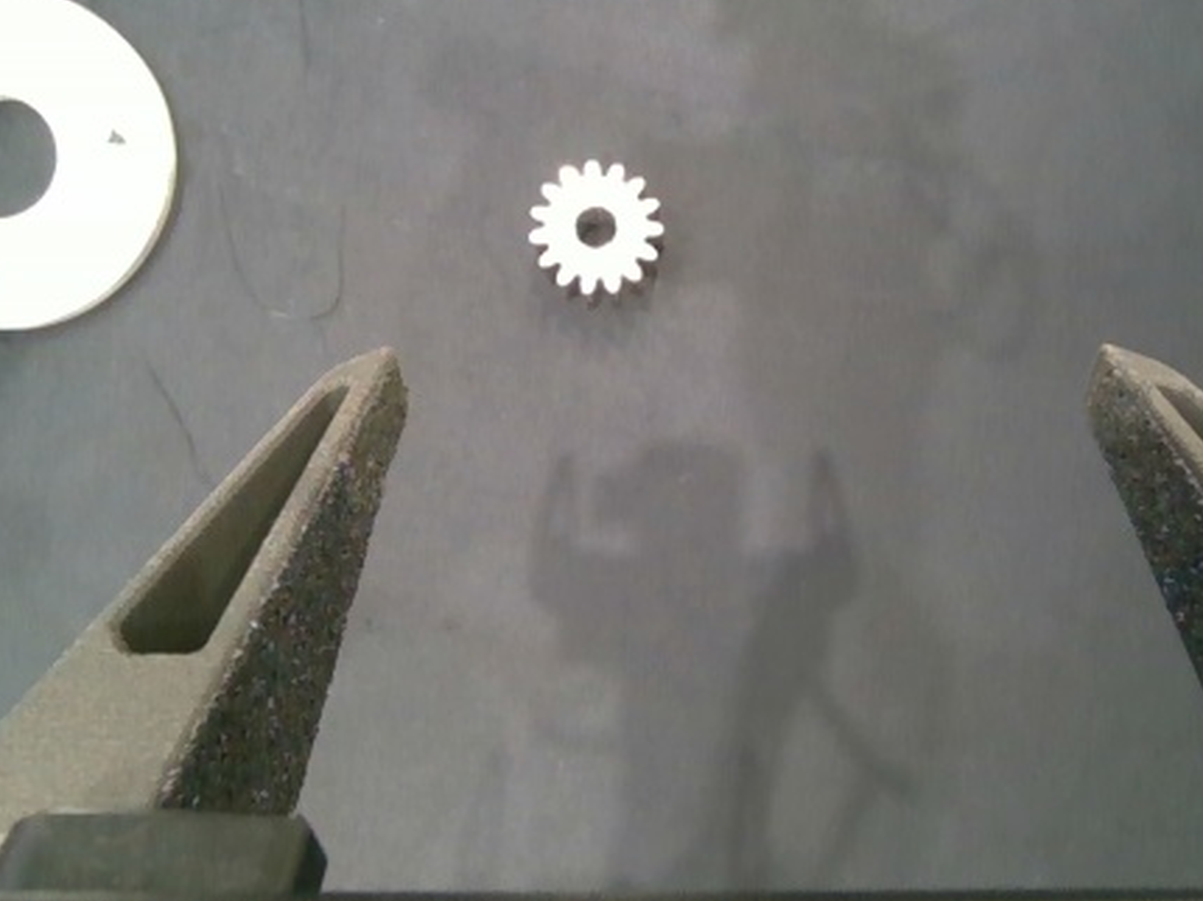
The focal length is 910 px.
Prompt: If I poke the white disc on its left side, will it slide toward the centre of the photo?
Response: Yes.

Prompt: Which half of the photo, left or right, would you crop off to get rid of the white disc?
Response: Left.

